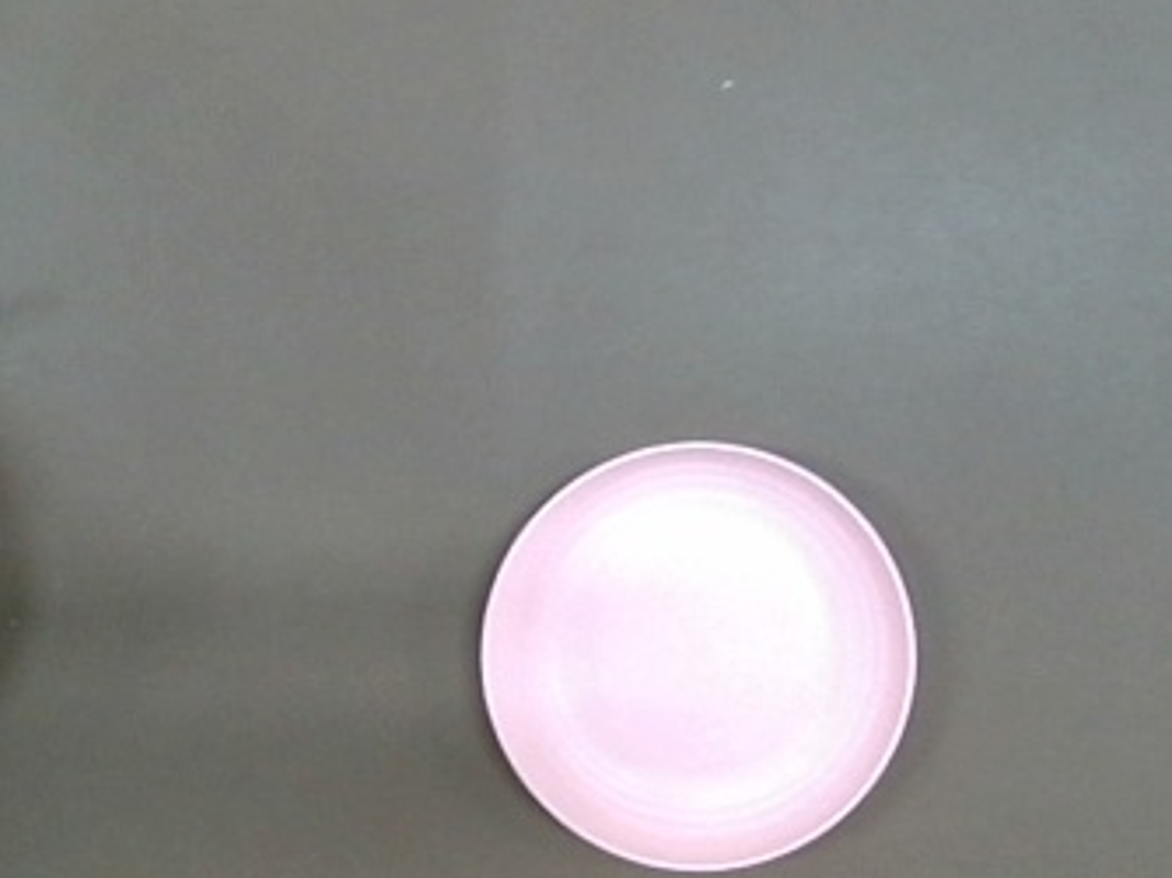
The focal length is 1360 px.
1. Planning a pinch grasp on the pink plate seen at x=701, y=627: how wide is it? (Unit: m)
Probably around 0.197 m.
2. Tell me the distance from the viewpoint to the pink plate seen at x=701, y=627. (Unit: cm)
Close to 63.2 cm.
